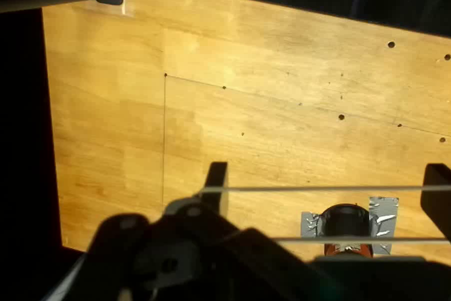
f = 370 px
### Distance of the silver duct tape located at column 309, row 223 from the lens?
Roughly 68.4 centimeters

